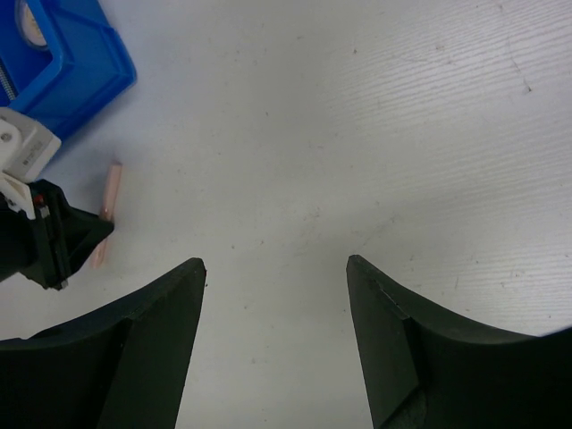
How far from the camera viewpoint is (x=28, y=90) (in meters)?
0.28

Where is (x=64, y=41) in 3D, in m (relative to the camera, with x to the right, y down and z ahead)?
(-0.175, -0.137, 0.273)

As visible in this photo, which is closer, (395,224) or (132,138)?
(395,224)

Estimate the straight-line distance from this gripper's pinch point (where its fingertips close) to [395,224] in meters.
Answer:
0.16

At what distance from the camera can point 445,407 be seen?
0.06 m

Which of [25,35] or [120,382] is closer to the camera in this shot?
[120,382]

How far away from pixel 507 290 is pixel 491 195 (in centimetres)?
7.3

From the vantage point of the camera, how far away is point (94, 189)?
38.7cm

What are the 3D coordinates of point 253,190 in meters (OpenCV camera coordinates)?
(-0.031, -0.024, 0.320)

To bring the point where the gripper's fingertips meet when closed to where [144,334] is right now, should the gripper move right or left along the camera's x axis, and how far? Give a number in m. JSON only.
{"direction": "left", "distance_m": 0.031}

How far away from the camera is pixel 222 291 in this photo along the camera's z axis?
0.35m

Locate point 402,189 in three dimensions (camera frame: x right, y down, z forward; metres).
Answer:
(0.089, -0.022, 0.275)

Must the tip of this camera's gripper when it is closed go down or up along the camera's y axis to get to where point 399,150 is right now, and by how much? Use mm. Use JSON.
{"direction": "up", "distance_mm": 70}

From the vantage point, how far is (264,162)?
12.25 inches

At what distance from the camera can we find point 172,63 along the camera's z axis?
0.32 meters

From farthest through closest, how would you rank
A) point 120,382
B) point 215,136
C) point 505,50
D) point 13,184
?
point 215,136 → point 13,184 → point 505,50 → point 120,382

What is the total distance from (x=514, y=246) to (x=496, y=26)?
0.15m

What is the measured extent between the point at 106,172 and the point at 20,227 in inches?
4.59

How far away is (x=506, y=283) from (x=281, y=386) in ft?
0.74

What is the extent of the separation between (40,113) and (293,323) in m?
0.29

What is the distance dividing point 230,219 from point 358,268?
22.4 cm

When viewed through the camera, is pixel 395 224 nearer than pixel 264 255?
Yes

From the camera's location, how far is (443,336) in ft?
0.21

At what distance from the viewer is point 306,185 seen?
0.990 ft

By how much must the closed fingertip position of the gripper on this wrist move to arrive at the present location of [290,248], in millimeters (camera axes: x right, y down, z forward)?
(7, 9, 169)

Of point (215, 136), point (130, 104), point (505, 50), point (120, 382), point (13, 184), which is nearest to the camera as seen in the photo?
point (120, 382)

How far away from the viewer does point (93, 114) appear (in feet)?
1.16
